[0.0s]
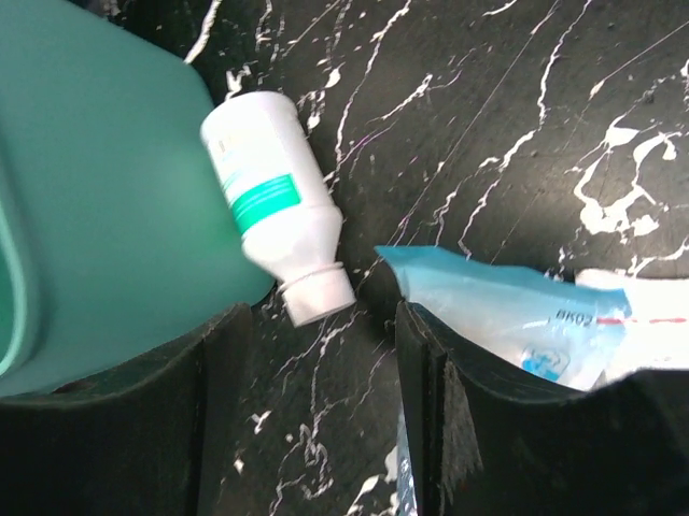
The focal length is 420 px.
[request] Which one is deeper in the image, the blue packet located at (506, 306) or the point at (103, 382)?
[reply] the blue packet located at (506, 306)
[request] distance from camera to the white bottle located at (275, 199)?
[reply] 17.1 cm
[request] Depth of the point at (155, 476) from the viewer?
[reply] 7.2 cm
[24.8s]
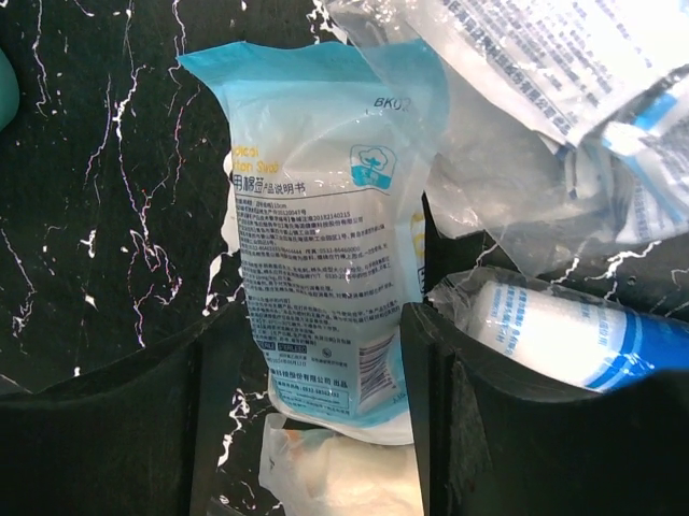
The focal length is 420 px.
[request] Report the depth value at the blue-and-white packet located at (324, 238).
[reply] 13.6 cm
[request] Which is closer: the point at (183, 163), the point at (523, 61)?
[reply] the point at (523, 61)
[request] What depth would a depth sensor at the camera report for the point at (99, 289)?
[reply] 21.5 cm
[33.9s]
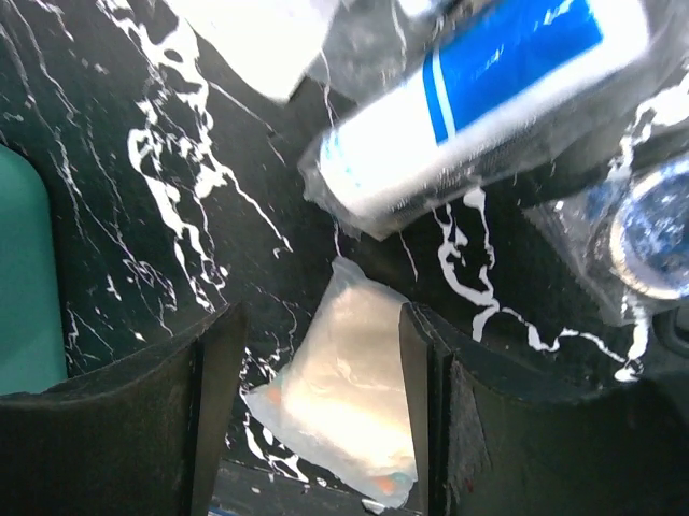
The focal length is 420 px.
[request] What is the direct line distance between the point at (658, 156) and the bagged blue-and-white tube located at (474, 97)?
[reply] 5.8 cm
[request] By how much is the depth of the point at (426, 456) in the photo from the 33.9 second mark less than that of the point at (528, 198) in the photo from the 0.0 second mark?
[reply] 6.0 cm
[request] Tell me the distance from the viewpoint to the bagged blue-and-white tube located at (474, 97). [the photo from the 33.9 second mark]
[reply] 9.9 cm
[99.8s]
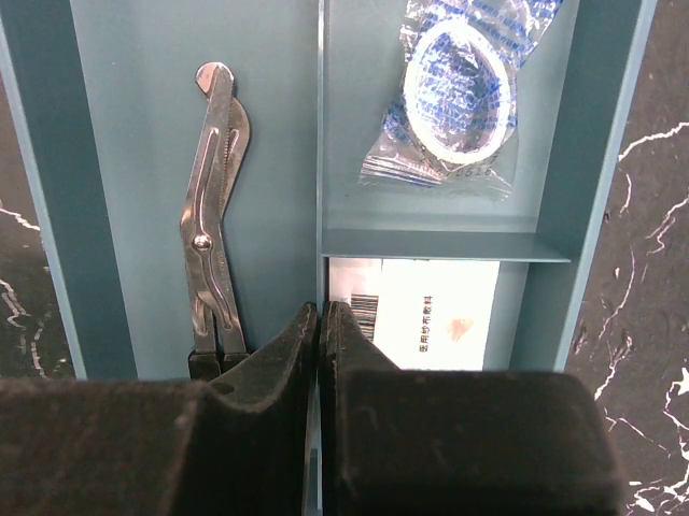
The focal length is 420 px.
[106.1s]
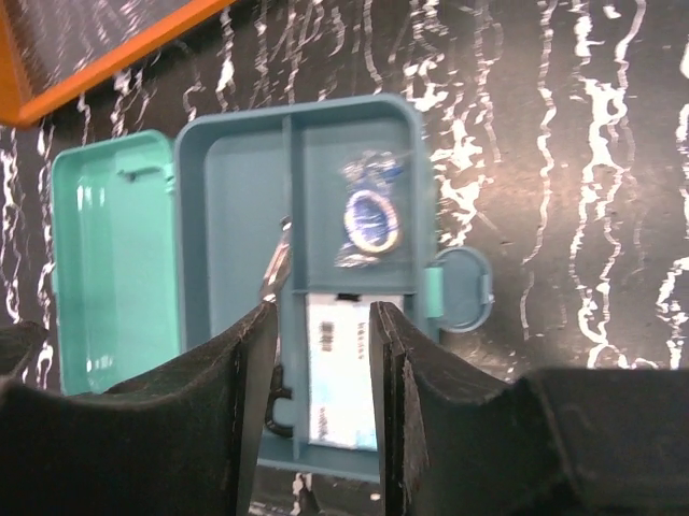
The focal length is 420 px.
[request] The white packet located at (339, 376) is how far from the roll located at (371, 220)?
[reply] 9.8 cm
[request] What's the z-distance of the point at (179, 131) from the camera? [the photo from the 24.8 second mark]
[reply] 17.0 cm
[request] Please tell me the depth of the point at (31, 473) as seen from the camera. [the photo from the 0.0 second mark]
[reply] 4.8 cm
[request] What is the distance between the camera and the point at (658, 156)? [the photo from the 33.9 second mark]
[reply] 11.4 cm
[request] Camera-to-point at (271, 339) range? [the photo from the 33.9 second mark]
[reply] 21.1 cm
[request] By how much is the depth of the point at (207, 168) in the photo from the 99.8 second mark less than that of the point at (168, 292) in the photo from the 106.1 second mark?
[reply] 17.5 cm
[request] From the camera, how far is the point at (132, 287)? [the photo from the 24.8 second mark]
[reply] 20.9 cm
